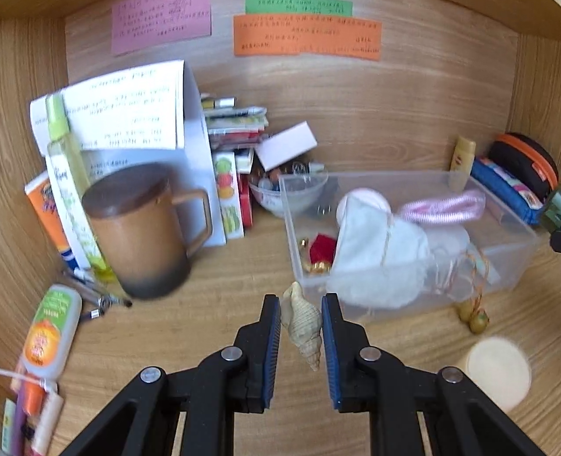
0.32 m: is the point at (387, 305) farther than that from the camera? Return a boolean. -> False
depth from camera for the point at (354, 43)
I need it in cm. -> 30.7 cm.
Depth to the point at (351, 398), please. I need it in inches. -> 2.4 in.
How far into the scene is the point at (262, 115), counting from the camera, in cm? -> 29.5 cm.
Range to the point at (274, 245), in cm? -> 31.9 cm.
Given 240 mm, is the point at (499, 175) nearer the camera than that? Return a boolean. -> False
